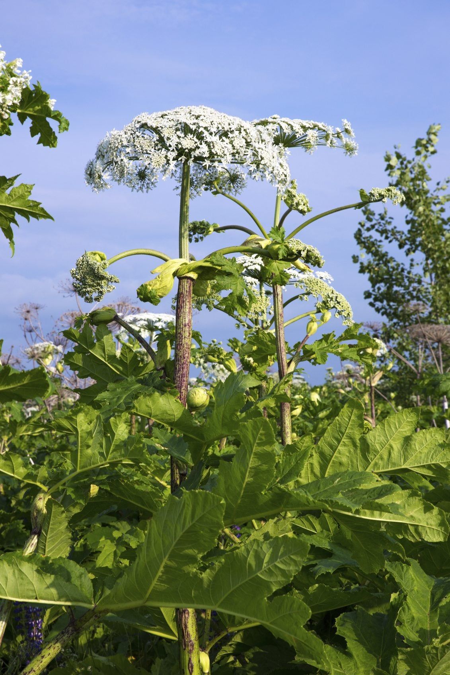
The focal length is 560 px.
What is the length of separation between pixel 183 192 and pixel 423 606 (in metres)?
1.51

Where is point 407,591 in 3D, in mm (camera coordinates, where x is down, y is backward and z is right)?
(683, -1508, 491)

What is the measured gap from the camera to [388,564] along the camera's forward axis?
4.96 feet

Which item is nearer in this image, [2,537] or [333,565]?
[333,565]

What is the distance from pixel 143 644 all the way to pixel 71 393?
7219mm

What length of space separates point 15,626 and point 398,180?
12931 mm

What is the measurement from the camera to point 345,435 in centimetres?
148

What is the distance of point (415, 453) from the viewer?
4.87ft

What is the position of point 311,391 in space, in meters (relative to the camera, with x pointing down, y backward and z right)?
(0.64, -6.68, 1.03)

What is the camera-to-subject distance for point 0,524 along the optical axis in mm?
4043

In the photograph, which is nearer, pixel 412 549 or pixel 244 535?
pixel 412 549

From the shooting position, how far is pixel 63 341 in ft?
28.0

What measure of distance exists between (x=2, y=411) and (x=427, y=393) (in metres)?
4.10

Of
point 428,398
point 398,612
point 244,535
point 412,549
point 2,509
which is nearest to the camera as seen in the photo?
point 398,612

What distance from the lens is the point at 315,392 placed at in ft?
20.8

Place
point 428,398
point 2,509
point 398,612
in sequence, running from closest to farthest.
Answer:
point 398,612
point 2,509
point 428,398

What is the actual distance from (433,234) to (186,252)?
42.1ft

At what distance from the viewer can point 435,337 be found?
10812 mm

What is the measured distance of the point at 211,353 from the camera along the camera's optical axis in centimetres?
422

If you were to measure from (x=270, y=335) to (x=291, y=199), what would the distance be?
2.50ft

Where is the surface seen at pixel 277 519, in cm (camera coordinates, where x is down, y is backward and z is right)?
(51, -158, 15)

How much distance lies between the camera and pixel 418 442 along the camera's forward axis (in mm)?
1490

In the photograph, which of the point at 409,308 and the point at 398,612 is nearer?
the point at 398,612
